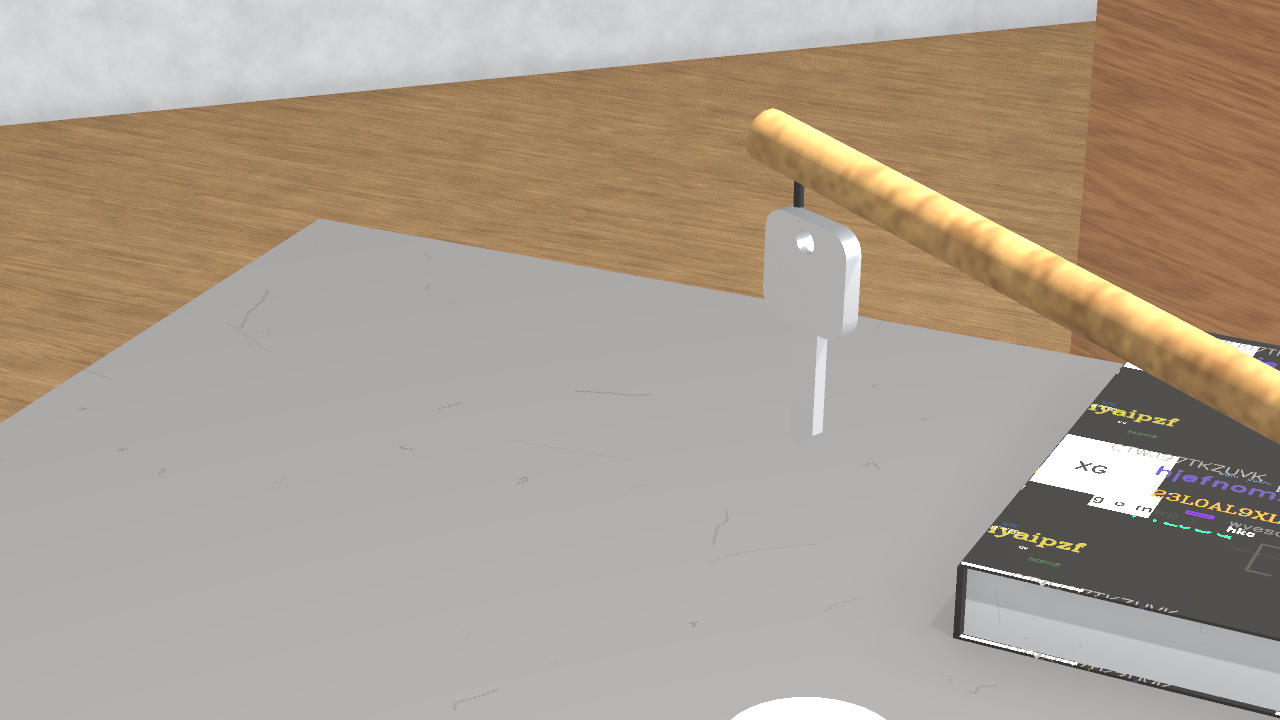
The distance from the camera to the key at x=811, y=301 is 0.43 m.
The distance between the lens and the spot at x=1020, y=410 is 0.94 m.
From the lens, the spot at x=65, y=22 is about 3.77 m away.
